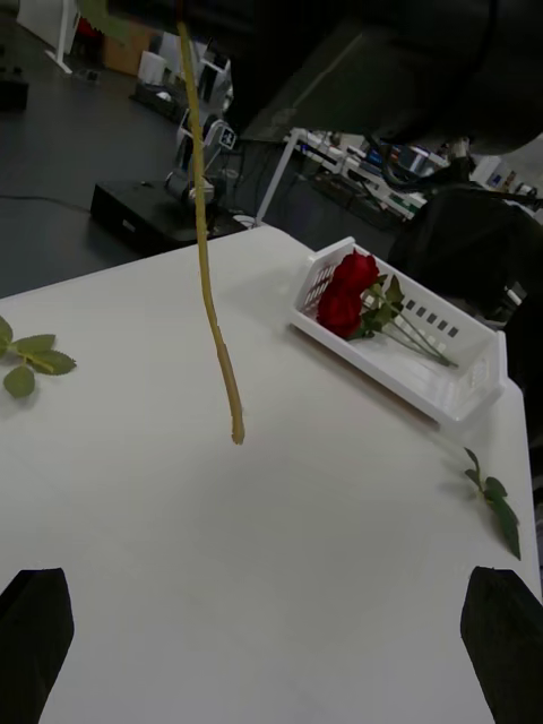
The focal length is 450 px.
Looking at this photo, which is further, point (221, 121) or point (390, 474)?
point (221, 121)

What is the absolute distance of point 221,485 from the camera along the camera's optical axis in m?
0.454

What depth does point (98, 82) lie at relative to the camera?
450.8 centimetres

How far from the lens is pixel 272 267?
36.60 inches

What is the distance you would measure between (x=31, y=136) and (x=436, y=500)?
3.260m

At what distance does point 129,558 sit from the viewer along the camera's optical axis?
361 millimetres

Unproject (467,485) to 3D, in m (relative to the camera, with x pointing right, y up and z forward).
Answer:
(0.284, -0.177, 0.631)

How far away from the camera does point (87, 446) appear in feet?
1.388

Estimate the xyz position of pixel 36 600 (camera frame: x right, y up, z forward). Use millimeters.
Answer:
(-48, -49, 90)

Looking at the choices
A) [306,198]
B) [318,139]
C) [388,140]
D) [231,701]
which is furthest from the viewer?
[306,198]

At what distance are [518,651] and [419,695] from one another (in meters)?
0.377

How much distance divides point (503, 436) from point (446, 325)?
0.236m

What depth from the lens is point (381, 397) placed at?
0.717 m

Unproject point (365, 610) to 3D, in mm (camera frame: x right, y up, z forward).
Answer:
(91, -233, 413)

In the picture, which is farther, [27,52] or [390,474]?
[27,52]

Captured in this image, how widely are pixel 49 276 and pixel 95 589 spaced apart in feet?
5.833

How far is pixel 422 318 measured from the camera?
0.896 meters

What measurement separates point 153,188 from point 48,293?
216.6 cm

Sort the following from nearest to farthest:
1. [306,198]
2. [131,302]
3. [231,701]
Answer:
1. [231,701]
2. [131,302]
3. [306,198]

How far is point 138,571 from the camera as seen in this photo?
0.355 meters

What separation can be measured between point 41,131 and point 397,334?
308.4 cm

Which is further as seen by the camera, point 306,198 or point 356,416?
point 306,198

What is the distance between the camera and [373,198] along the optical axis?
14.929 feet
